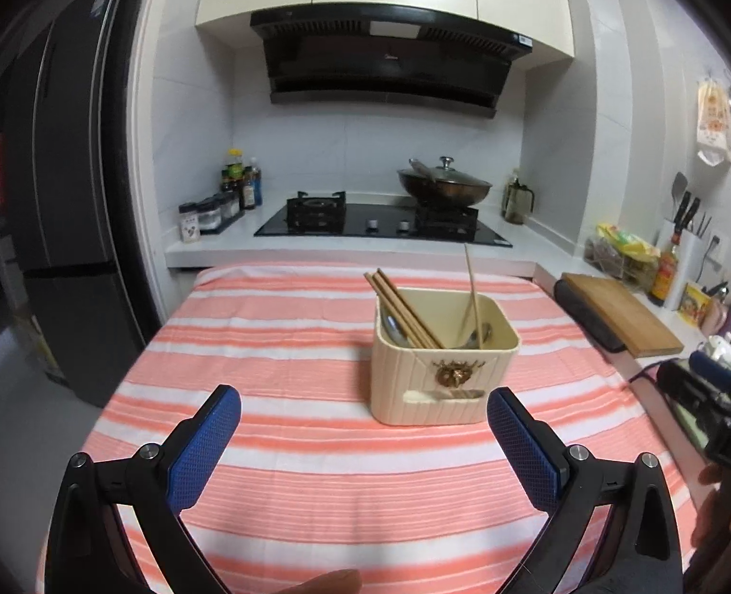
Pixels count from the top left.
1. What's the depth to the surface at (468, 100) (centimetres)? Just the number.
90.8
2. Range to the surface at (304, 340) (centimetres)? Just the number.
46.9
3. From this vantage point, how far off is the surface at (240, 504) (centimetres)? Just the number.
22.5
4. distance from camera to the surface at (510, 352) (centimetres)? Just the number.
27.5
